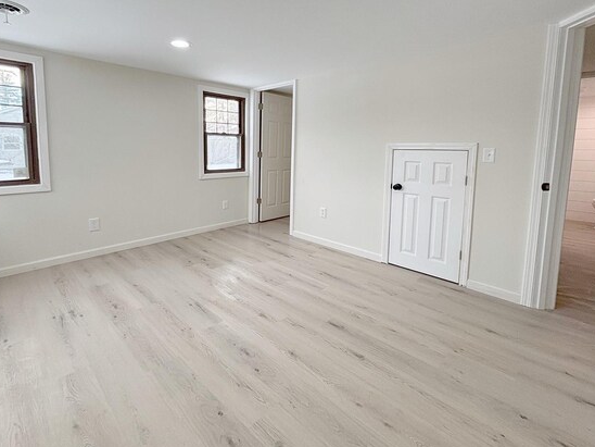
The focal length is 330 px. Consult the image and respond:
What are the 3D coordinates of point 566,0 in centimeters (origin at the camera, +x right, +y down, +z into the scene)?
(167, -139, 211)

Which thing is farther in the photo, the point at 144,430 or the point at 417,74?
the point at 417,74

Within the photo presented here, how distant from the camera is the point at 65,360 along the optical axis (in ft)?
6.30

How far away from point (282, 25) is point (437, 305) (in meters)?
2.52

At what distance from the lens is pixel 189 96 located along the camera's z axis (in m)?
4.35

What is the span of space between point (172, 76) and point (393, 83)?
107 inches

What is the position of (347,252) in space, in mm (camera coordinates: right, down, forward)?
(603, 348, 4124)

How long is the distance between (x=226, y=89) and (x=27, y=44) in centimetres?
242

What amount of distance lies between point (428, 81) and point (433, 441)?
9.59ft

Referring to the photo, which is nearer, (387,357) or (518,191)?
(387,357)

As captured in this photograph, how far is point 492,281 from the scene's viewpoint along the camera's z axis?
304 centimetres

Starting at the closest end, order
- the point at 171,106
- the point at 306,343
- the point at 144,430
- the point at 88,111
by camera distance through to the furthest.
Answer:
the point at 144,430 → the point at 306,343 → the point at 88,111 → the point at 171,106

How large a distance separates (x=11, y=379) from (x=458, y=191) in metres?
3.50

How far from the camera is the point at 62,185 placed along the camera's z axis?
11.0ft

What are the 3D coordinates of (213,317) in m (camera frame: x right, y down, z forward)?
(-0.63, 0.69, 2.49)

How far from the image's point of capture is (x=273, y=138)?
5473 millimetres

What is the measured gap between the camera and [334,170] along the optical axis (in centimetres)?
413

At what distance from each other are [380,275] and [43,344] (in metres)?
2.80

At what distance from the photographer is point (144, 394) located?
1697 millimetres

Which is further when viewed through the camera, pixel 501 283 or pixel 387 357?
pixel 501 283

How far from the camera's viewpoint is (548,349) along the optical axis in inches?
88.6

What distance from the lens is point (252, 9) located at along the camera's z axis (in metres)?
2.19

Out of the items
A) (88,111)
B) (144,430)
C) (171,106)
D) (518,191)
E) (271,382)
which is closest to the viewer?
(144,430)
